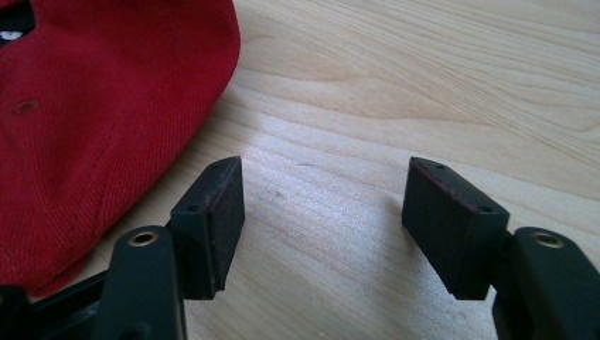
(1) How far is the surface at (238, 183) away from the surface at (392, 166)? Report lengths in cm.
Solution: 6.4
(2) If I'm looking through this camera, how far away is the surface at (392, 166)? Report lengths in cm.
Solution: 12.4
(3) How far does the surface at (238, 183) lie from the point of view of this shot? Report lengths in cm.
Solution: 9.2
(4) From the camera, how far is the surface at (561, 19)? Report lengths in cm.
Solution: 16.3
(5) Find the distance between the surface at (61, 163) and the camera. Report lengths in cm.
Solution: 11.6
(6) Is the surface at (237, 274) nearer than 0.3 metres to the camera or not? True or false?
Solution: true
